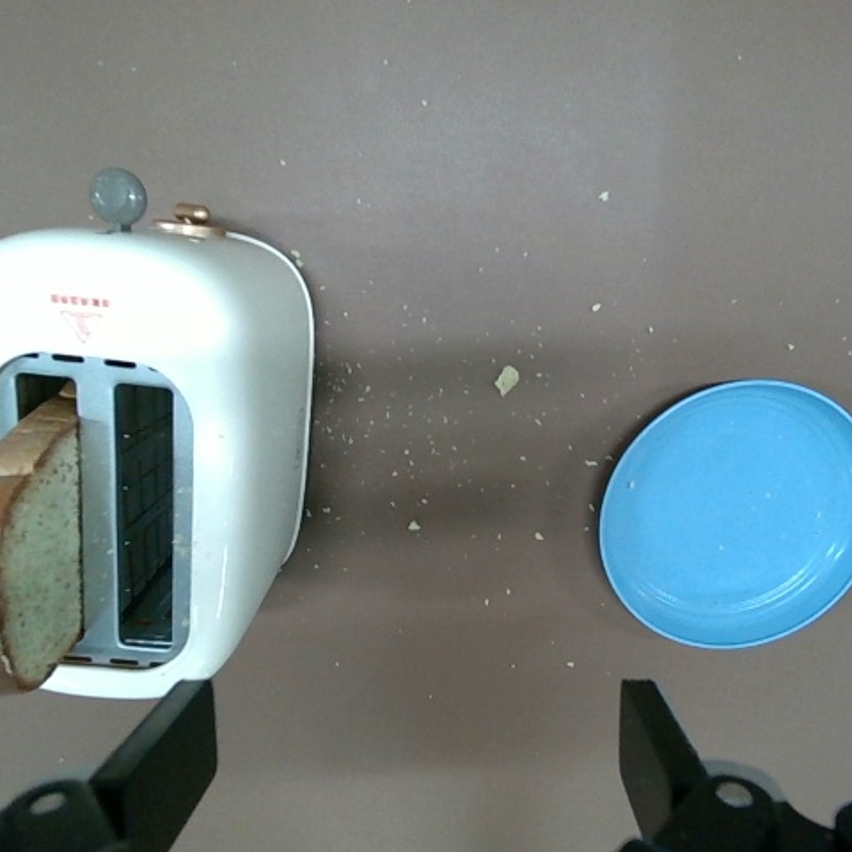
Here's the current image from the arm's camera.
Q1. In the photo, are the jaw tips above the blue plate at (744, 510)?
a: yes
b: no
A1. b: no

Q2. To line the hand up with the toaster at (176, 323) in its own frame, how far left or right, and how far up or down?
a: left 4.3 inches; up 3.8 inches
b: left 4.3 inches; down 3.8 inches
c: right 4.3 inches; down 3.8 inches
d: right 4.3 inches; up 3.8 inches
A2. a: left 4.3 inches; up 3.8 inches

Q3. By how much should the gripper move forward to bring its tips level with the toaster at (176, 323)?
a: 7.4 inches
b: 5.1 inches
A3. b: 5.1 inches

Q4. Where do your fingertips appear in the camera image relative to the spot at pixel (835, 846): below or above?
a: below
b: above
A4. b: above

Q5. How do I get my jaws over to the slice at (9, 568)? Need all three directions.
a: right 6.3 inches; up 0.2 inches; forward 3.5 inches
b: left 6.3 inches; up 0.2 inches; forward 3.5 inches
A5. b: left 6.3 inches; up 0.2 inches; forward 3.5 inches

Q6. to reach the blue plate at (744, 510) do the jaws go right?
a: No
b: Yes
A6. b: Yes

